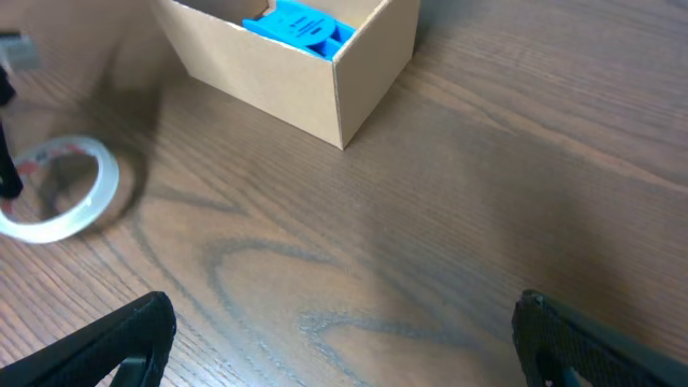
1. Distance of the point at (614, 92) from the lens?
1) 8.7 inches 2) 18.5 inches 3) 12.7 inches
3
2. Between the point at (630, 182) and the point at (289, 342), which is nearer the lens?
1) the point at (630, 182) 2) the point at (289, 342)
2
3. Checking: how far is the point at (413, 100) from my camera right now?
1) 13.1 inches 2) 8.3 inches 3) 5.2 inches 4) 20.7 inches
1
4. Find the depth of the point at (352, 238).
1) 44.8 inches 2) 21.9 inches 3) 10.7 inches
3
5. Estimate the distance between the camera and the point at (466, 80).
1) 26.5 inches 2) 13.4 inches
2
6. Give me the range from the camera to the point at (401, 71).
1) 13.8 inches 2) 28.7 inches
1
